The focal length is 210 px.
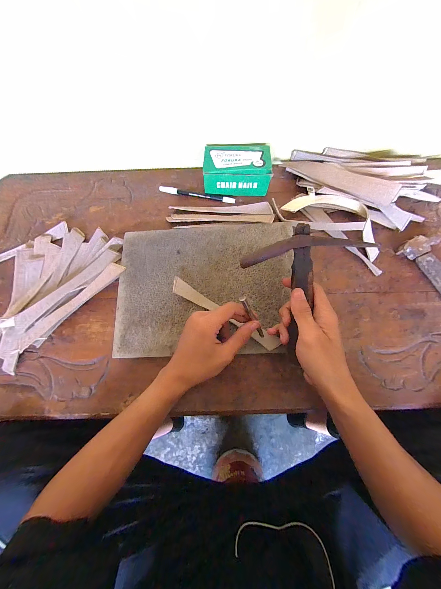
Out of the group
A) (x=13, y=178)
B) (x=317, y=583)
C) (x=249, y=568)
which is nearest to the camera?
(x=317, y=583)

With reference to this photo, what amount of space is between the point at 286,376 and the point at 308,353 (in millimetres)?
105

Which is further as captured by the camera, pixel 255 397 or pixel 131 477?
pixel 131 477

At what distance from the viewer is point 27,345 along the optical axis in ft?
1.012

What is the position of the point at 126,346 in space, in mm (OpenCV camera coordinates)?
(-140, 77, 305)

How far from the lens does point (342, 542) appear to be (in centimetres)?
28.7

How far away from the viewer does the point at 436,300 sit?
1.089 feet

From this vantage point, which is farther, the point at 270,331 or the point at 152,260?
the point at 152,260

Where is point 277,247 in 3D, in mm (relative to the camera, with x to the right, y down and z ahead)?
(73, -59, 261)

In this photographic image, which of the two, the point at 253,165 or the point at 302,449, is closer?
the point at 253,165

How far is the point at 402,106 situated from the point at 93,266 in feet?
2.650

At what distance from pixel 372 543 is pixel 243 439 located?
16.07 inches

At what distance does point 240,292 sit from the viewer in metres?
0.330

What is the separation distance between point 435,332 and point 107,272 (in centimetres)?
52.7

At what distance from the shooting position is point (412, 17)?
0.435 m

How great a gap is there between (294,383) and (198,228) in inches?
11.53

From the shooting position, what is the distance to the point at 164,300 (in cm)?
32.6

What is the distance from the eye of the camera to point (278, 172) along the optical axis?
42.5 cm

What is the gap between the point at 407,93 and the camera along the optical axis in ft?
1.638

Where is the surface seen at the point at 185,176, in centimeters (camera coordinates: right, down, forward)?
(-7.2, -24.3, 42.3)

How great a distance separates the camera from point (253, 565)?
30.2 centimetres

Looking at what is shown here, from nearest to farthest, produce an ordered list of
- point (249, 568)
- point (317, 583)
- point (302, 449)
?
point (317, 583) → point (249, 568) → point (302, 449)

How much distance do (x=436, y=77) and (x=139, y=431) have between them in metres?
0.882
